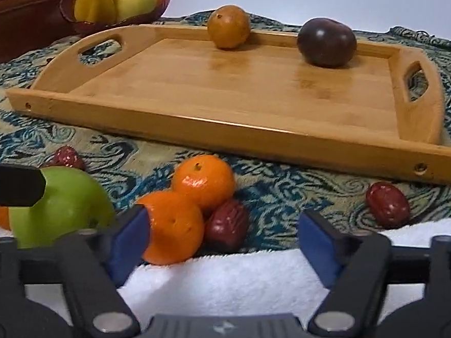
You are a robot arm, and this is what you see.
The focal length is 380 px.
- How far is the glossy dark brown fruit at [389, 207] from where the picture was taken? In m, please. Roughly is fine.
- 0.19m.
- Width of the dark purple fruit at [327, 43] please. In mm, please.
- 64mm.
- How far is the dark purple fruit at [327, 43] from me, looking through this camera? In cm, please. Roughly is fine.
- 38cm.
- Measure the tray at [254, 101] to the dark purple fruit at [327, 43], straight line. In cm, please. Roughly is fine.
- 12cm.
